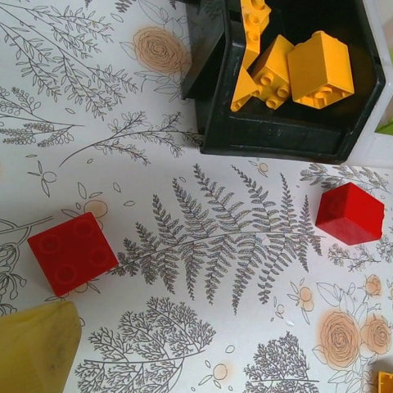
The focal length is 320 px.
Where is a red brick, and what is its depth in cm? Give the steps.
Location: (72, 251)
Edges: (58, 225), (88, 281)
Apparent span = sqrt((88 - 58)^2 + (281 - 225)^2) = 64 px
Physical span: about 3.1 cm
Distance from the camera = focal length * physical span / apparent span = 320 * 3.1 / 64 = 15.5 cm
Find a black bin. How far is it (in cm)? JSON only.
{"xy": [286, 136], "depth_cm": 21.6}
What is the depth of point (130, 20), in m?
0.231
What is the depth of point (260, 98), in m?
0.261
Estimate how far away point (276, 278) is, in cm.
22.6
